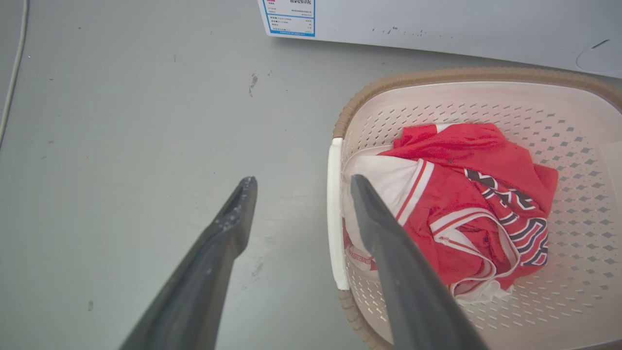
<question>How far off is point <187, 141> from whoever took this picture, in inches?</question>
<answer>15.4 inches.</answer>
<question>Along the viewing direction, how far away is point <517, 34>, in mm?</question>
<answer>302 millimetres.</answer>
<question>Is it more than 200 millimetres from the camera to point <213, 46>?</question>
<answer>Yes.</answer>
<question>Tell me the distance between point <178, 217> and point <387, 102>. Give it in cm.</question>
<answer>33.4 centimetres.</answer>
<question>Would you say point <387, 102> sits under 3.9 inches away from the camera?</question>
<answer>No.</answer>
